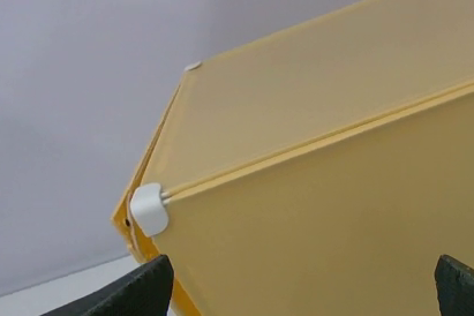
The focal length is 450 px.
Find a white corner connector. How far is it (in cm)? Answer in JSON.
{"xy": [148, 209], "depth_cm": 30.0}
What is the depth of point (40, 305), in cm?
93.5
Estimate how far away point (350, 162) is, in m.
0.302
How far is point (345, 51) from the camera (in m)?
0.436
